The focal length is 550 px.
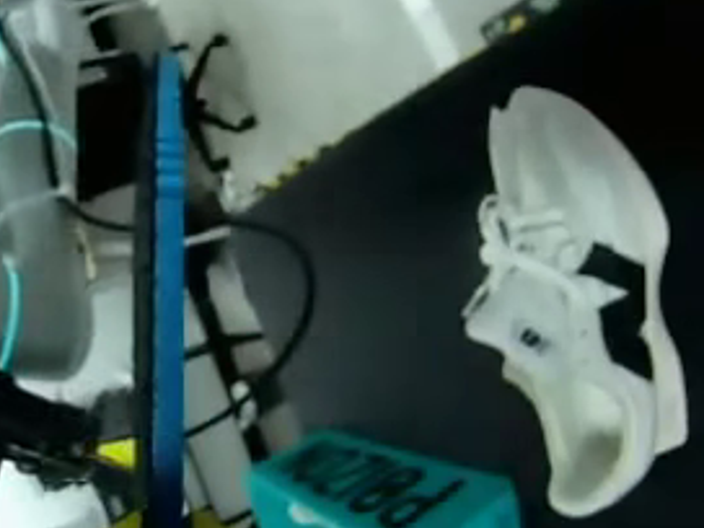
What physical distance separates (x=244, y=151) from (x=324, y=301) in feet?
5.70

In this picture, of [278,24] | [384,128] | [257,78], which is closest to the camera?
[384,128]

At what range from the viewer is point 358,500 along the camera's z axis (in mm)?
593

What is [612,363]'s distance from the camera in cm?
31.8

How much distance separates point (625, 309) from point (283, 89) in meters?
1.82

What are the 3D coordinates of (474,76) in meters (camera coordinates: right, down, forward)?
(0.111, -0.153, 0.434)

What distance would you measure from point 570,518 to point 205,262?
273.6 centimetres

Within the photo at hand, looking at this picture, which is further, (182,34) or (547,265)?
(182,34)

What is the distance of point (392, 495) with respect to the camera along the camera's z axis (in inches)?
22.98

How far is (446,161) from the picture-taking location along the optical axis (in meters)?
0.49

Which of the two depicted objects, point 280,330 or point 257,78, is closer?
point 280,330

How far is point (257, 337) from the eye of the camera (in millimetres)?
2976

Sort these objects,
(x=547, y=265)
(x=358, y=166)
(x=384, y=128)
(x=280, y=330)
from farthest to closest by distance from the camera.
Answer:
(x=280, y=330)
(x=358, y=166)
(x=384, y=128)
(x=547, y=265)

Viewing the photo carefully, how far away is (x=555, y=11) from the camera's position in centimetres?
35.4

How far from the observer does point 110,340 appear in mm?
2844

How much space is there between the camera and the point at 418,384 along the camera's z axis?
0.63m

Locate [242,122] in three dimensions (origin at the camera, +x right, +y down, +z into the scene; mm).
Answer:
(-441, -600, 2237)

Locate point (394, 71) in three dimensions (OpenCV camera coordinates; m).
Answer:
(0.150, -0.550, 1.525)

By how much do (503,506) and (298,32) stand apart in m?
1.66

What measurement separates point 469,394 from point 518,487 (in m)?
0.12

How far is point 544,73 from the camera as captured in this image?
0.38 metres

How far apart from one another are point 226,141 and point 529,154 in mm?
2240

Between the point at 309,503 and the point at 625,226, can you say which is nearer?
the point at 625,226
